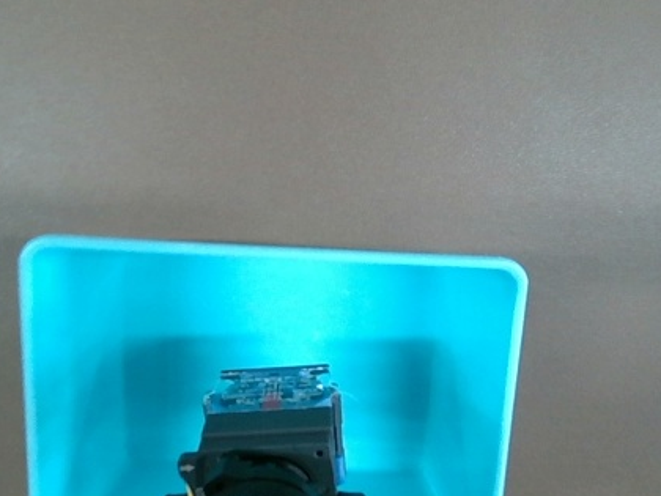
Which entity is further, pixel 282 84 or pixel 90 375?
pixel 282 84

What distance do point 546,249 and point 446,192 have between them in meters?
0.047

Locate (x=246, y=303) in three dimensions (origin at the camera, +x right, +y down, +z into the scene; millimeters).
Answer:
(-34, 22, 241)

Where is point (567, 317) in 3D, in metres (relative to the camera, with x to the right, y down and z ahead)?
(0.095, 0.028, 0.249)

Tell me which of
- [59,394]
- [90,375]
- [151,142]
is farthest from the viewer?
[151,142]

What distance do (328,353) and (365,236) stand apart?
4.9 centimetres

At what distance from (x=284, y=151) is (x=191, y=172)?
0.036 metres

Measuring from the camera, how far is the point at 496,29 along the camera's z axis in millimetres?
236

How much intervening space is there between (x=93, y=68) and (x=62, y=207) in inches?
2.11

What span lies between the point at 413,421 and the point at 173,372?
10.0 centimetres

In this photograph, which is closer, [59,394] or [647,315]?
[59,394]

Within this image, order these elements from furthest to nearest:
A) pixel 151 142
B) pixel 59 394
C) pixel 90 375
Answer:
1. pixel 151 142
2. pixel 90 375
3. pixel 59 394

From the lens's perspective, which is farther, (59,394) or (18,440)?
(18,440)

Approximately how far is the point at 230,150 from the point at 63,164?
0.064 metres

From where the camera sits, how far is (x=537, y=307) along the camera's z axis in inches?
9.75

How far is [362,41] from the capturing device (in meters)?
0.234

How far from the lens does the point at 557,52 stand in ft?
0.780

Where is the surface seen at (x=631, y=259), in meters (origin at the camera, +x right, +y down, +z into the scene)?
(0.120, 0.005, 0.248)

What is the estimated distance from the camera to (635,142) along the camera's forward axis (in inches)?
9.56

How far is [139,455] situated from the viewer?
242mm

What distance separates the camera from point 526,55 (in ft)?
0.779

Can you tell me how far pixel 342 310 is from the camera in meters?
0.243

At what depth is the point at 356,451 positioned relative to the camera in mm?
249
